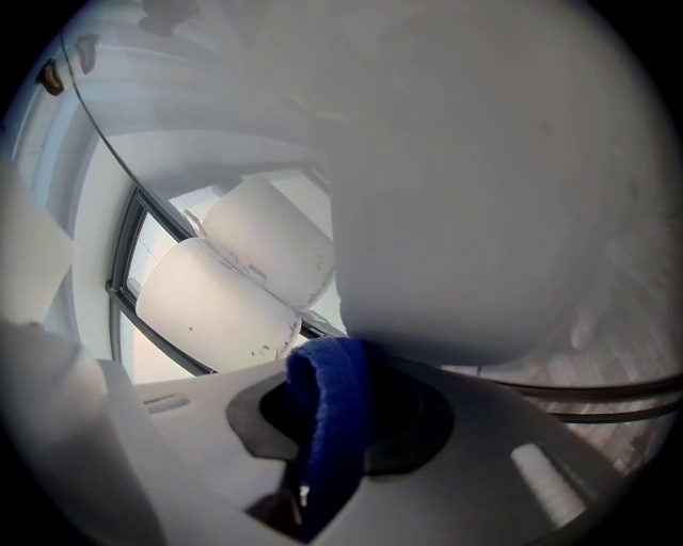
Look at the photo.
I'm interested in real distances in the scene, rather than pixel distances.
Please estimate how far the spot at pixel [247, 340] lies from the spot at pixel [229, 364]. Answer in a sentence.

A string stretched from the spot at pixel [247, 340] to the spot at pixel [229, 364] would measure 0.9 inches.

Please estimate how far the spot at pixel [226, 364] lies from the spot at pixel [210, 331]. Answer in a sentence.

A string stretched from the spot at pixel [226, 364] to the spot at pixel [210, 331] would measure 1.0 inches.

Please estimate how far the spot at pixel [242, 357] lies from the spot at pixel [226, 333]. Answer in a sentence.

A string stretched from the spot at pixel [242, 357] to the spot at pixel [226, 333] would measure 0.8 inches.

Would you say the spot at pixel [210, 331] sits under 1 inch away from the camera? Yes or no?

No.

Checking: how far is the spot at pixel [229, 364] from my camera right now? Answer in a sentence.

The z-distance from the camera to the spot at pixel [229, 364] is 3.5 inches.

Can you tell how far the spot at pixel [223, 360] is from the camera? Answer in a sentence.

The camera sees the spot at pixel [223, 360] at a depth of 3.4 inches.

